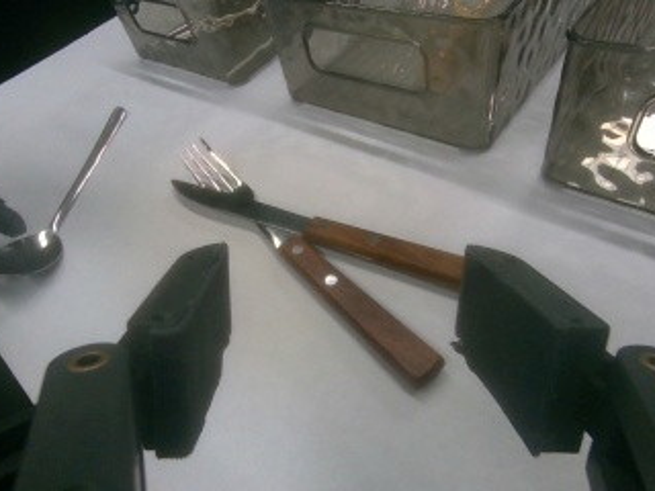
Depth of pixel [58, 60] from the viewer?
about 46.0 centimetres
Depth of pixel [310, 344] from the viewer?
about 19.9 centimetres
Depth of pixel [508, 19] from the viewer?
about 20.3 centimetres
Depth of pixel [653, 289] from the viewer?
about 18.8 centimetres
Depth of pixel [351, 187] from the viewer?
about 25.8 centimetres
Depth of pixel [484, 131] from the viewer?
about 24.5 centimetres
